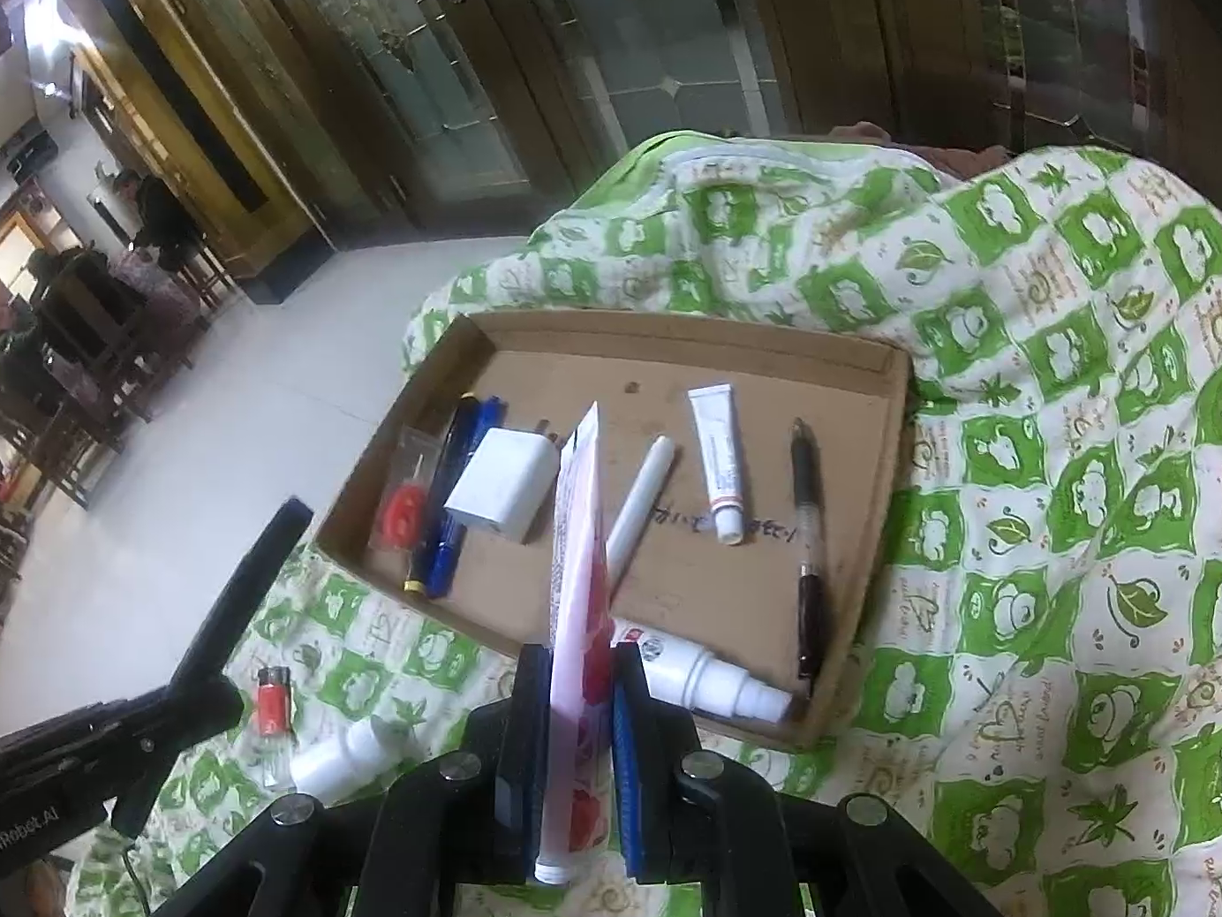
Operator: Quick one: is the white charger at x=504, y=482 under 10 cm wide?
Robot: yes
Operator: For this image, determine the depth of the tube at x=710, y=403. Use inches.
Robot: 11.5
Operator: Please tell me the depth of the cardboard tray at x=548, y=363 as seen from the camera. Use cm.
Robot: 36.8
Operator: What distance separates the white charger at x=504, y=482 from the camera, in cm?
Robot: 29.0
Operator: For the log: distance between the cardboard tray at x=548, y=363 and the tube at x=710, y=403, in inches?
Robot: 5.1
